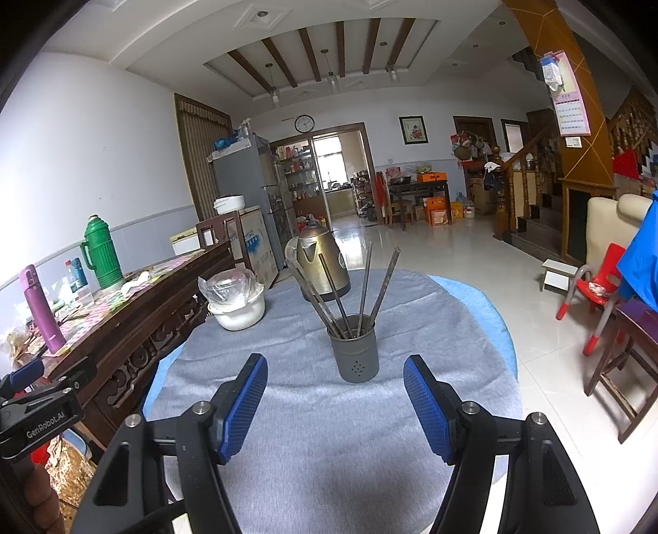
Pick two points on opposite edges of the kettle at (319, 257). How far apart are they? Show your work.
Actual span ≈ 22.1 cm
Edges: (299, 234), (348, 290)
Span in the image = √((348 - 299)² + (290 - 234)²) = 74 px
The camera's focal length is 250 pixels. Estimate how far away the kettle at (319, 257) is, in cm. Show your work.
Distance = focal length · actual span / span in the image = 250 · 22.1 / 74 = 74.7 cm
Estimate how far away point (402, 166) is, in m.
4.142
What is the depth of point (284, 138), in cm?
401.0
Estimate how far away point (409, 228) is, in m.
3.890
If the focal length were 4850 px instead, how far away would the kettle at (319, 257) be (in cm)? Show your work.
Distance = focal length · actual span / span in the image = 4850 · 22.1 / 74 = 1448.4 cm
